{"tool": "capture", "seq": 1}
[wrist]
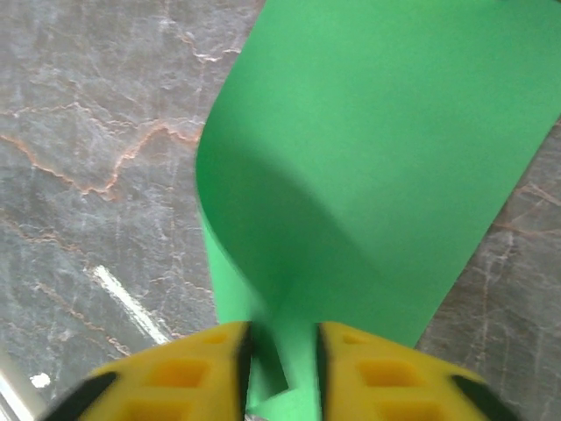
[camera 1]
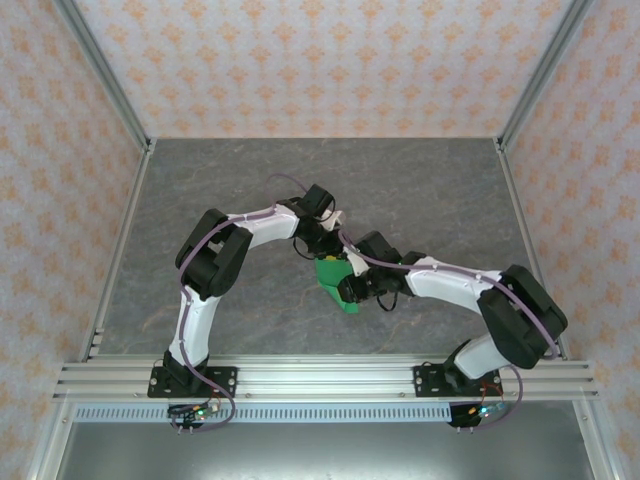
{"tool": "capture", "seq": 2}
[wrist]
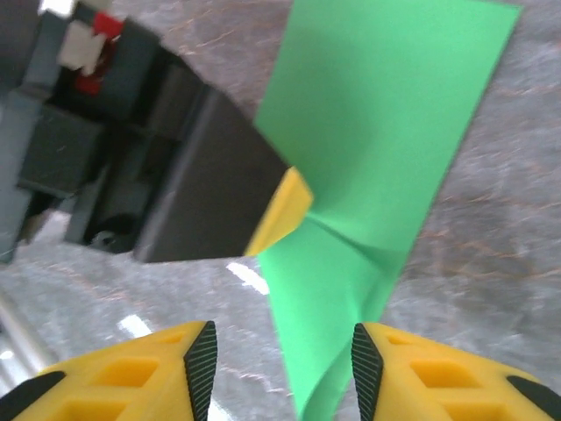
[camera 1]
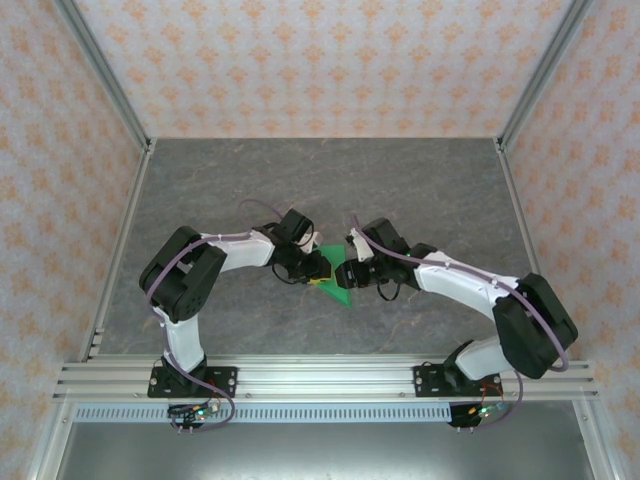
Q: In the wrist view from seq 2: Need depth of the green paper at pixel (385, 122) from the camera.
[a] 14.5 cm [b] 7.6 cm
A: a
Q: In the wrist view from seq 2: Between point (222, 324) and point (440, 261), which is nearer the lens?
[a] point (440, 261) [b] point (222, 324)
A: a
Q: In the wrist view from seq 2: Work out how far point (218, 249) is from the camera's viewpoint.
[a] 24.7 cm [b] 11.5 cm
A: b
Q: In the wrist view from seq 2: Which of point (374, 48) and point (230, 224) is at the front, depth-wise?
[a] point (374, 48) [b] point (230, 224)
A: b
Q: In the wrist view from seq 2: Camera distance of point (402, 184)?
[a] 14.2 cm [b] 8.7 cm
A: a
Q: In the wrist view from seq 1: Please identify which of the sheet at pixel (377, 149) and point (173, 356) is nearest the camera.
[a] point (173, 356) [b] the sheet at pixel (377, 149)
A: a
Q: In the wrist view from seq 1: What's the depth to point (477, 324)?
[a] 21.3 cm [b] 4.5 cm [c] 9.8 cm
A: c
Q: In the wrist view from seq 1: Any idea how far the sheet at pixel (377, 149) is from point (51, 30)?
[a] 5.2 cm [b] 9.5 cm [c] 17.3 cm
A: c
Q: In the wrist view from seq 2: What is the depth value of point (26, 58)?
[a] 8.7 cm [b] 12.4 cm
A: a
